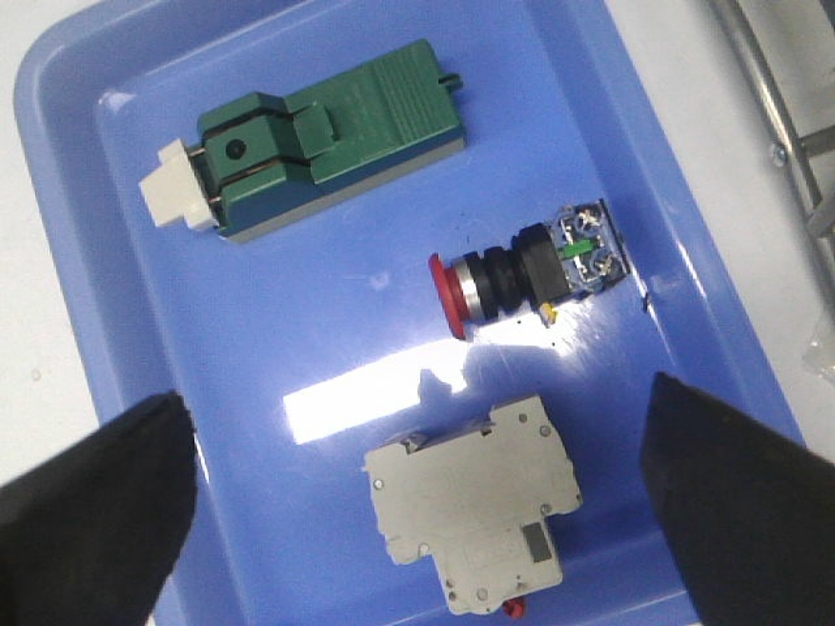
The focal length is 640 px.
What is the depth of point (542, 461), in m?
0.240
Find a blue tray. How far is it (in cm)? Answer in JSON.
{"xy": [129, 339], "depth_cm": 29.2}
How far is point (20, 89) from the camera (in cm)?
30.3
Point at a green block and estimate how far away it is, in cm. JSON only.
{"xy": [325, 129], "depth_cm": 27.3}
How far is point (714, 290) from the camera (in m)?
0.247
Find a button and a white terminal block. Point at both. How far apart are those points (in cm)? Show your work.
Button: at (521, 270), depth: about 25.6 cm
White terminal block: at (476, 504), depth: about 24.2 cm
Difference across the image: about 9.0 cm
Depth difference = 25.6 - 24.2 = 1.4 cm
Straight-line distance = sqrt(difference across the image^2 + depth difference^2) = sqrt(9.0^2 + 1.4^2) = 9.1 cm
